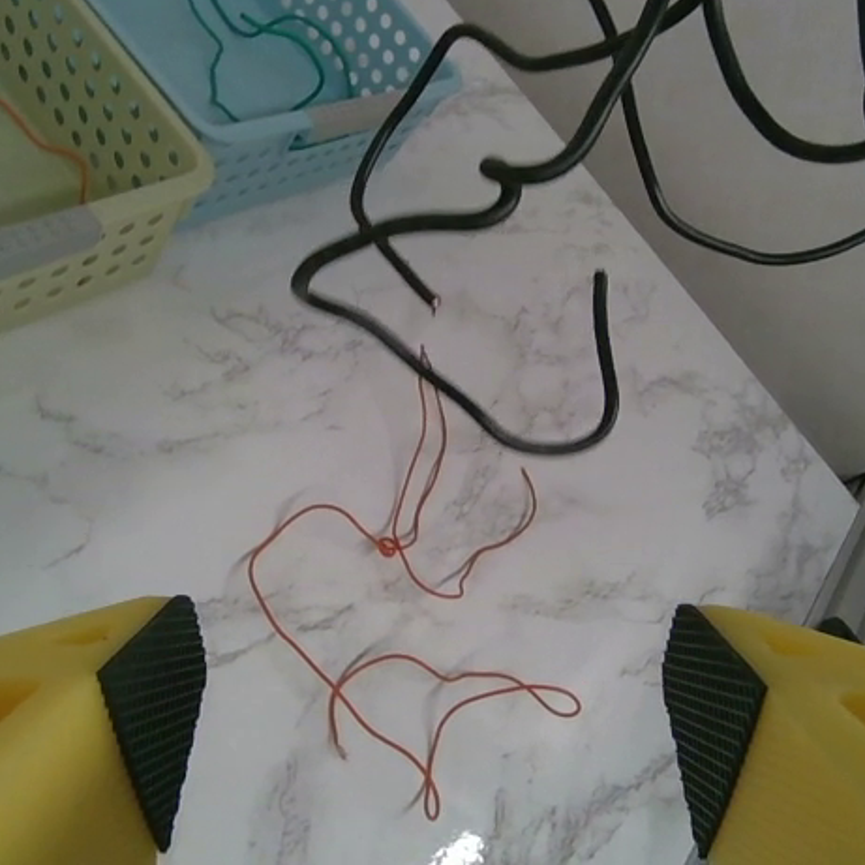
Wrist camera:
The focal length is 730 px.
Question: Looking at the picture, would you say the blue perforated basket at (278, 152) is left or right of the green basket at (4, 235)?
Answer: right

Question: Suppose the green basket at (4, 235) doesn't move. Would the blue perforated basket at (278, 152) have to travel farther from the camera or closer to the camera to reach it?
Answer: closer

